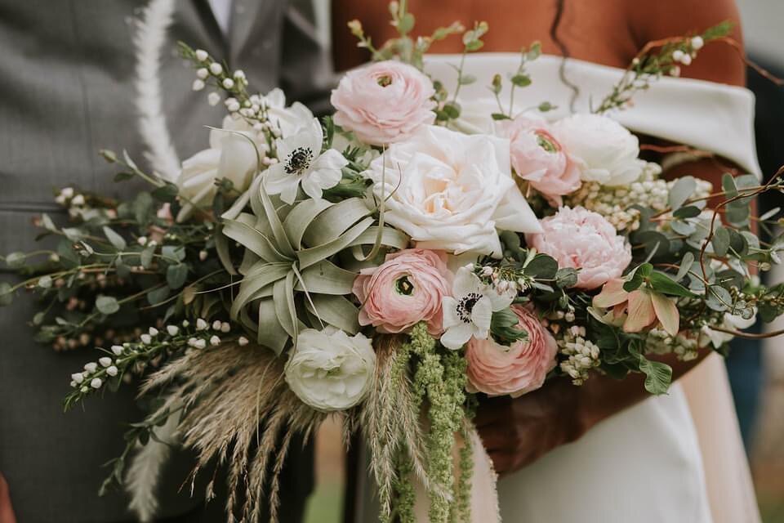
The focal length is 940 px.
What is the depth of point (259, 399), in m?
0.696
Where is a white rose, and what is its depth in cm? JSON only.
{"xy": [452, 191], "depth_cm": 68.0}
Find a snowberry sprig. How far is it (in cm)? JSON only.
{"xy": [146, 354], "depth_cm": 74.1}
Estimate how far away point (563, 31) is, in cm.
89.5
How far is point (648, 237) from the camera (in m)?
0.744
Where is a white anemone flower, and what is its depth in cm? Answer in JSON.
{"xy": [304, 165], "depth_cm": 67.9}
